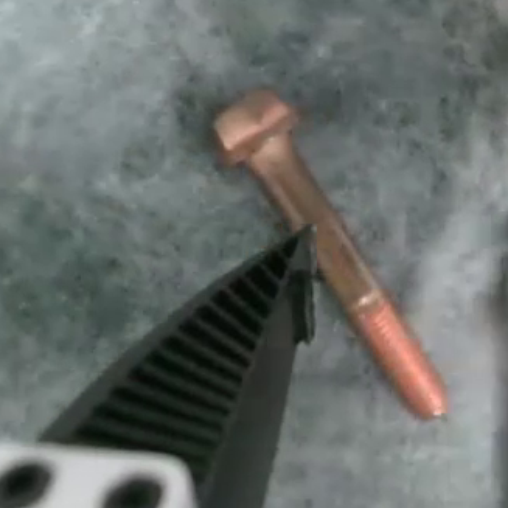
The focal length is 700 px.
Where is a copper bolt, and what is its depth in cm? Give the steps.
Position in the image: (254, 126)
Opposite edges: (241, 101), (404, 400)
Span in pixels = sqrt((404 - 241)**2 + (400 - 101)**2) = 341 px
True span ~ 6.7 cm
Depth = focal length * true span / span in pixels = 700 * 6.7 / 341 = 13.8 cm
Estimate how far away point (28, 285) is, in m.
0.127
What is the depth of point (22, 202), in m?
0.129
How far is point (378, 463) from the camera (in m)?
0.141
